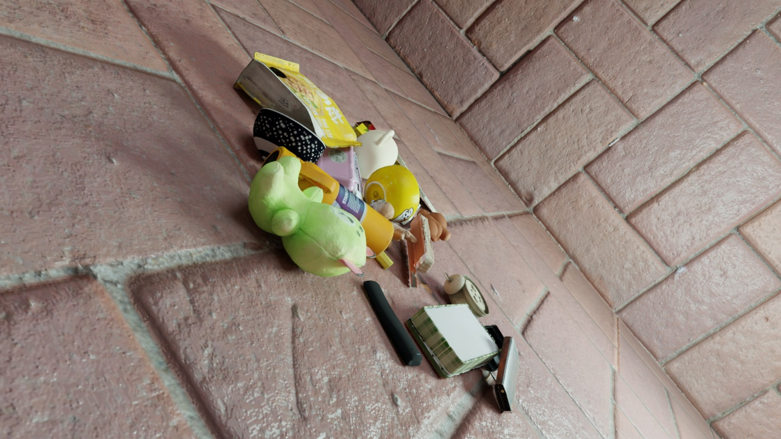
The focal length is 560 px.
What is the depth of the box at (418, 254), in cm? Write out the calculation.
Edges: (412, 220), (416, 286)
True size parallel to the image plane ~ 12.9 cm
Size in the image = sqrt((416 - 412)**2 + (286 - 220)**2) = 66 px
Depth = focal length * true size / size in the image = 560 * 12.9 / 66 = 109.5 cm
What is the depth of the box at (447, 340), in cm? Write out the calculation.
Edges: (427, 305), (468, 371)
True size parallel to the image plane ~ 13.3 cm
Size in the image = sqrt((468 - 427)**2 + (371 - 305)**2) = 78 px
Depth = focal length * true size / size in the image = 560 * 13.3 / 78 = 95.5 cm
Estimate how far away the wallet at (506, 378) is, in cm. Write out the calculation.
Edges: (511, 336), (502, 411)
True size parallel to the image plane ~ 13.2 cm
Size in the image = sqrt((511 - 502)**2 + (411 - 336)**2) = 76 px
Depth = focal length * true size / size in the image = 560 * 13.2 / 76 = 97.3 cm
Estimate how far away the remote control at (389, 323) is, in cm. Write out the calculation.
Edges: (367, 280), (416, 366)
True size parallel to the image plane ~ 15.0 cm
Size in the image = sqrt((416 - 367)**2 + (366 - 280)**2) = 99 px
Depth = focal length * true size / size in the image = 560 * 15.0 / 99 = 84.8 cm
